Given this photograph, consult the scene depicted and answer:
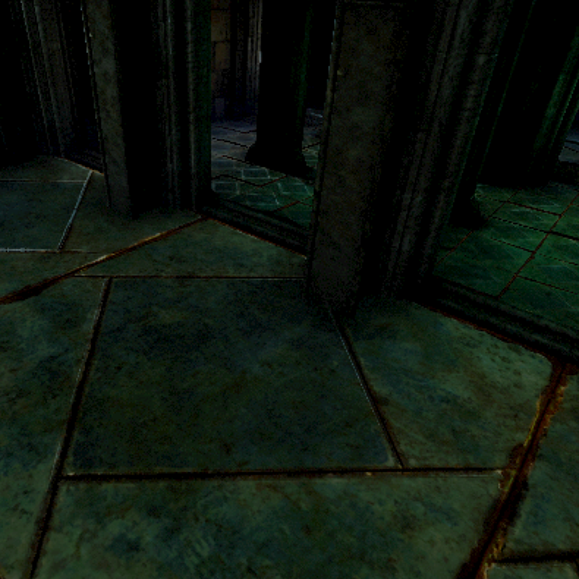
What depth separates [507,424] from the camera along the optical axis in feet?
11.6

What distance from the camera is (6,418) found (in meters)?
3.07

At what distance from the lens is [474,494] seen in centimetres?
300

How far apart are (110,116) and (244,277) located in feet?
8.46

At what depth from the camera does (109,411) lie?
10.6 ft

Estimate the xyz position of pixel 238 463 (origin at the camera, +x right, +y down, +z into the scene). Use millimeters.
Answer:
(-341, 1129, 2981)

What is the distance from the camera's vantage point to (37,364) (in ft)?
11.6

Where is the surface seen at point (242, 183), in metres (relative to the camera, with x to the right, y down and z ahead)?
(-0.82, -1.75, 7.84)

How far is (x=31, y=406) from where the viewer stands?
3183 mm

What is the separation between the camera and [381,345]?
4.19 m

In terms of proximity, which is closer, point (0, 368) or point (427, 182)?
point (0, 368)

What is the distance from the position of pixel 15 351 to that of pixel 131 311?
1025 millimetres

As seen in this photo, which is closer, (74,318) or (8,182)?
(74,318)

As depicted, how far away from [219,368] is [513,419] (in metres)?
2.23

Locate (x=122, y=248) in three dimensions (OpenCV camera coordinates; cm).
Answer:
(-194, -47, 527)

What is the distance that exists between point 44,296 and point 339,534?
3.40 meters

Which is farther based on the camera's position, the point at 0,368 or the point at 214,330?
the point at 214,330

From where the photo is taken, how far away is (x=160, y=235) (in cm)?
563

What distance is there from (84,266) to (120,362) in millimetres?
1701

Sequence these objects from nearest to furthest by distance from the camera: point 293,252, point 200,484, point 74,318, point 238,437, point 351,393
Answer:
1. point 200,484
2. point 238,437
3. point 351,393
4. point 74,318
5. point 293,252

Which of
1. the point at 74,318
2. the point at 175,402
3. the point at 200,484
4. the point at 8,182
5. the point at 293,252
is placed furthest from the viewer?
the point at 8,182

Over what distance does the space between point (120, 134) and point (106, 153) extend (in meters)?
0.47

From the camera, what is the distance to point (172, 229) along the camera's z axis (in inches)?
228
